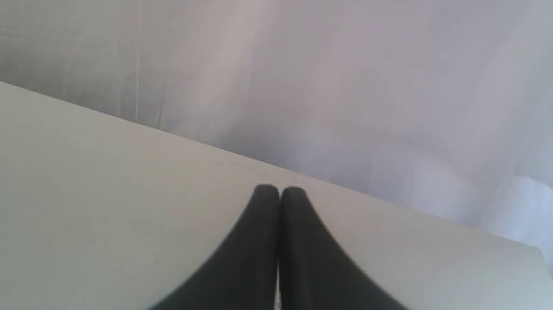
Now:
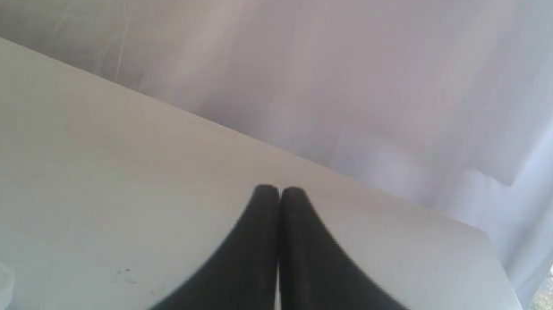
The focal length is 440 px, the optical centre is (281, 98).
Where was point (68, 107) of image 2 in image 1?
[92, 172]
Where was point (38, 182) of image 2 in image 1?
[72, 297]
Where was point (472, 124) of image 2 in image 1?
[520, 136]
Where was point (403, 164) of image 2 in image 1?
[445, 178]
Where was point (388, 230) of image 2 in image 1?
[436, 268]
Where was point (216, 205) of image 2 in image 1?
hidden
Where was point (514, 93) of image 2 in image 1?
out of view
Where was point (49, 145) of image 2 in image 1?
[78, 236]
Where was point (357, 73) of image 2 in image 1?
[387, 93]
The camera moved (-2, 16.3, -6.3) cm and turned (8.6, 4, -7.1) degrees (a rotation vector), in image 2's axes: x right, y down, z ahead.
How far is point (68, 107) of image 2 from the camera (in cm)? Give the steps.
In image 1: (92, 172)
Lens distortion: small
With the camera's turn undone = (92, 172) rotated by (-8.6, -4, 7.1) degrees = (35, 218)
Shift in y = 218 - 107 = 111 px
Pixels from centre = 218 - 98 = 120 px
Depth = (focal length * move down - pixels from centre * move ahead) / shift = (440 * 16.3 - 120 * (-6.3)) / 111 = (7172 - (-756)) / 111 = 7928 / 111 = 71.4 cm
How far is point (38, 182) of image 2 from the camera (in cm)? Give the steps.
In image 1: (72, 297)
Lens distortion: small
With the camera's turn undone = (72, 297) rotated by (-8.6, -4, 7.1) degrees = (-17, 359)
Shift in y = 359 - 182 = 177 px
Pixels from centre = 359 - 98 = 261 px
Depth = (focal length * move down - pixels from centre * move ahead) / shift = (440 * 16.3 - 261 * (-6.3)) / 177 = (7172 - (-1644.3)) / 177 = 8816.3 / 177 = 49.8 cm
